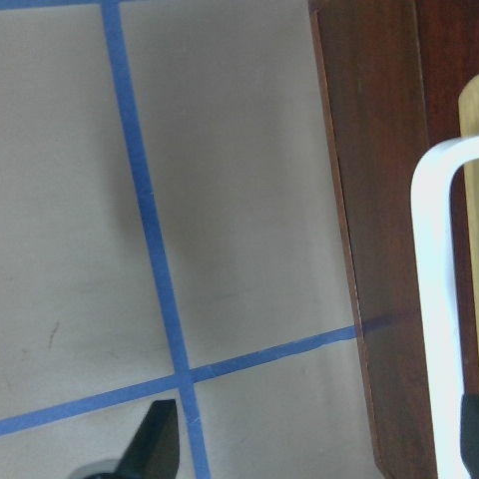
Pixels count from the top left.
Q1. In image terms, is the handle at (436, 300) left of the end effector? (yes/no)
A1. No.

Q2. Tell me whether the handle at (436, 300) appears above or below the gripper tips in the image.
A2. Above.

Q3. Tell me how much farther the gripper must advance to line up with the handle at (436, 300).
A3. Approx. 0.4 inches.

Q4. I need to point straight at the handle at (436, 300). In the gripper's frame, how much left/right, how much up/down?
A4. 1.7 inches right and 1.4 inches up.

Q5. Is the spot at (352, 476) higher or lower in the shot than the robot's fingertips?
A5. Lower.

